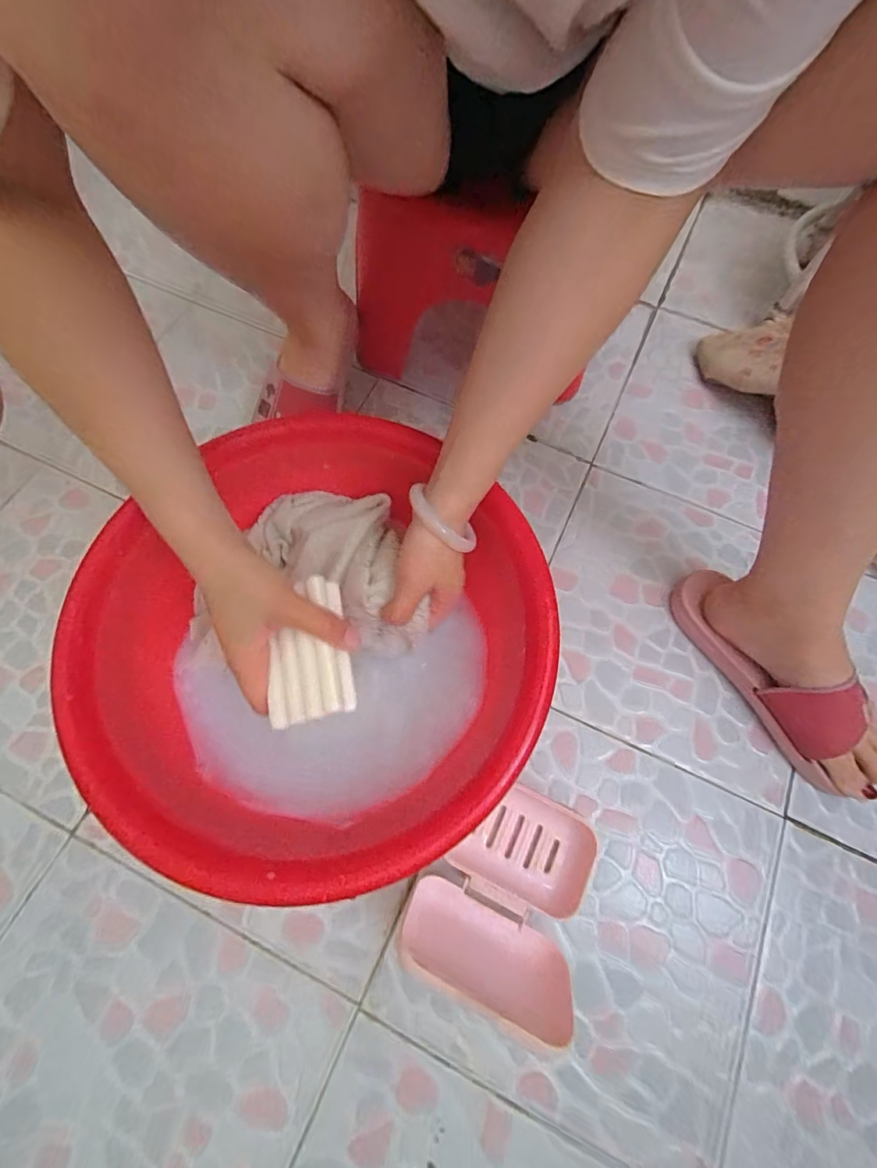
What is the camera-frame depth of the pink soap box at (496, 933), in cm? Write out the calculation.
Edge pixels: (574, 812), (464, 998)
Actual size parallel to the image plane ≈ 17.8 cm
Size in the image = √((574 - 464)² + (998 - 812)²) = 216 px
Focal length ≈ 460 px
Distance from the camera = focal length × actual size / size in the image = 460 × 17.8 / 216 = 37.9 cm
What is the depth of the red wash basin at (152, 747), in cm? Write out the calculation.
Edge pixels: (50, 659), (560, 659)
Actual size parallel to the image plane ≈ 45.9 cm
Size in the image = 560 - 50 = 510 px
Distance from the camera = focal length × actual size / size in the image = 460 × 45.9 / 510 = 41.4 cm
